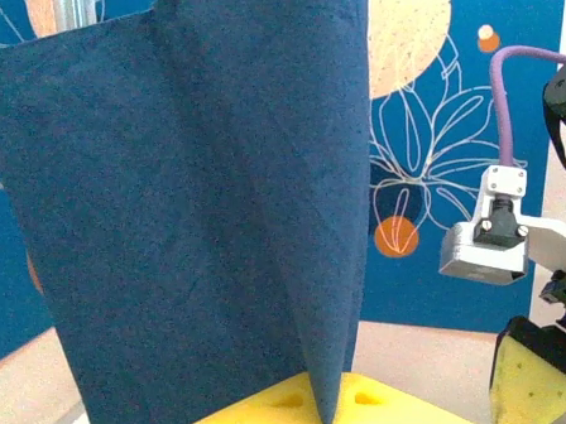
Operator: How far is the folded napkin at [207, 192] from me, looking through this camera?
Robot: About 10.6 centimeters from the camera.
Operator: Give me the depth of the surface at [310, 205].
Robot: 7.8 centimeters or so.
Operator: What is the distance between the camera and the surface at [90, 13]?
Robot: Roughly 72.6 centimeters from the viewpoint.
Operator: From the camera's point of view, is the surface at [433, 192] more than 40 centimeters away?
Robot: Yes.
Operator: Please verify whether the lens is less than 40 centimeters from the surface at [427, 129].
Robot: No.
